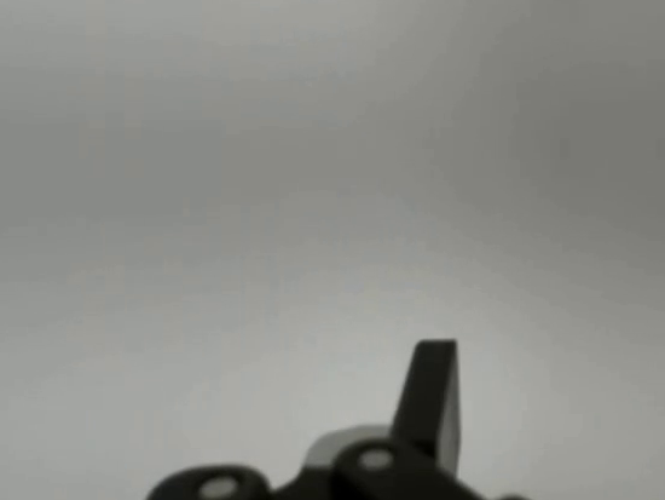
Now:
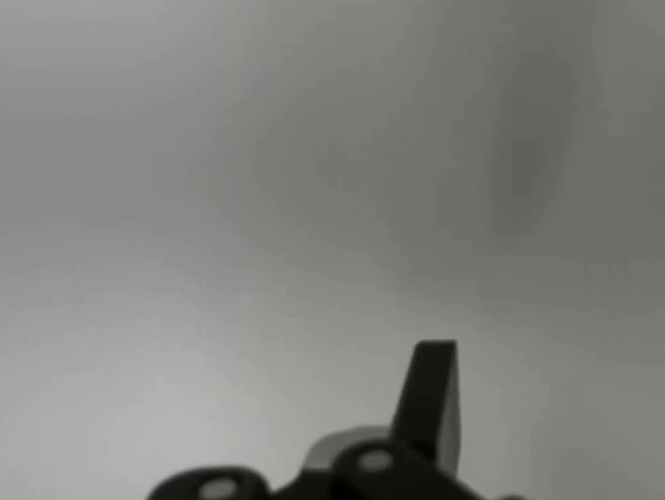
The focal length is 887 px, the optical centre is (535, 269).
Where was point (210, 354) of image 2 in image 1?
[436, 198]
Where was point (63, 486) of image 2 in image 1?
[339, 321]
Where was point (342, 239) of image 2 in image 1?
[528, 83]
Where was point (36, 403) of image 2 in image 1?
[310, 256]
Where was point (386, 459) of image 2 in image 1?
on the gripper
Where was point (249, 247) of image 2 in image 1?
[454, 102]
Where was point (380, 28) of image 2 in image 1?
out of view
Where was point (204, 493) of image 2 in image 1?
on the gripper
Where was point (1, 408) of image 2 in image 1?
[285, 263]
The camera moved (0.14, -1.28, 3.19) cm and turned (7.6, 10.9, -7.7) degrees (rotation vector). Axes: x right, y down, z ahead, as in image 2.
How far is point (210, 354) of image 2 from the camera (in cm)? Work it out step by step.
In image 1: (436, 198)
Lens distortion: small
Corrected for the turn = (436, 198) rotated by (-7.6, -10.9, 7.7) degrees = (263, 291)
Parallax in y = 291 - 354 = -63 px
Pixels from centre = 291 - 269 = 22 px
Depth = (focal length * move down - pixels from centre * move ahead) / parallax = (887 * (-1.28) - 22 * 3.19) / (-63) = (-1135.36 - 70.18) / (-63) = -1205.54 / (-63) = 19.1 cm
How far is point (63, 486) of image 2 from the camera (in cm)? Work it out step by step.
In image 1: (339, 321)
Lens distortion: small
Corrected for the turn = (339, 321) rotated by (-7.6, -10.9, 7.7) degrees = (133, 407)
Parallax in y = 407 - 486 = -79 px
Pixels from centre = 407 - 269 = 138 px
Depth = (focal length * move down - pixels from centre * move ahead) / parallax = (887 * (-1.28) - 138 * 3.19) / (-79) = (-1135.36 - 440.22) / (-79) = -1575.58 / (-79) = 19.9 cm
